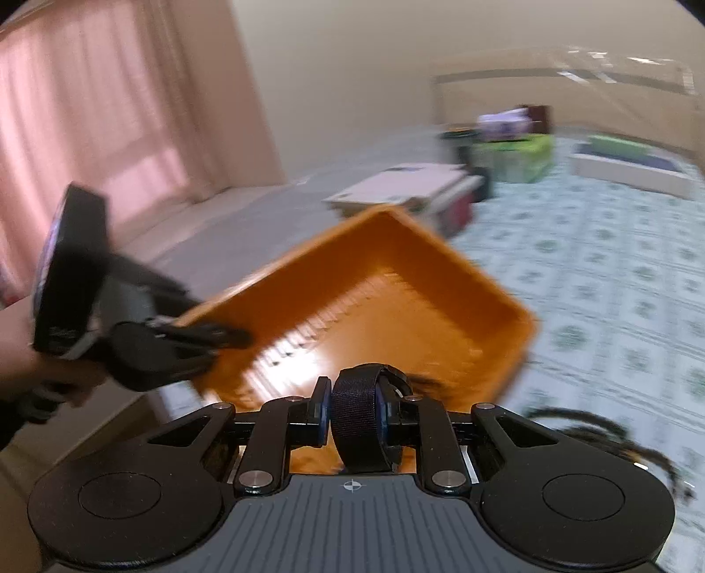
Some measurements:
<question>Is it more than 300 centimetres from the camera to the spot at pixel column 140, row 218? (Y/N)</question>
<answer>N</answer>
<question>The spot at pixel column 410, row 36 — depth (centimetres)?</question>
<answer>about 147.8 centimetres</answer>
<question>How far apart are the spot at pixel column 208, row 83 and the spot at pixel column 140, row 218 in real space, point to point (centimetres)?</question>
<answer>about 84.4 centimetres</answer>
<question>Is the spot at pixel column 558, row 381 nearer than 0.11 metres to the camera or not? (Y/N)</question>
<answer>N</answer>
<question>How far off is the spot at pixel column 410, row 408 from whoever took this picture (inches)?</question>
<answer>about 3.7 inches</answer>
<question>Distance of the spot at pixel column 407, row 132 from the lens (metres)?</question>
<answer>about 1.650 metres</answer>
